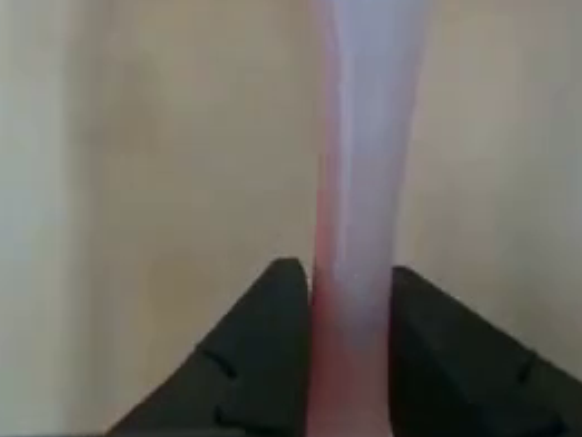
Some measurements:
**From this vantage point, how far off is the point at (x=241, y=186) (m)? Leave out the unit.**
0.132

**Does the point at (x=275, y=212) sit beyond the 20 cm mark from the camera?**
Nope.

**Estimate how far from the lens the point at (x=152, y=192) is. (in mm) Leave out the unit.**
136

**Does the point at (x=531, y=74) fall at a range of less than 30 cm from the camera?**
Yep.

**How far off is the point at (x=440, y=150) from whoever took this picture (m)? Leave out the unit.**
0.125

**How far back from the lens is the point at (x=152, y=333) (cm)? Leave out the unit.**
13.8

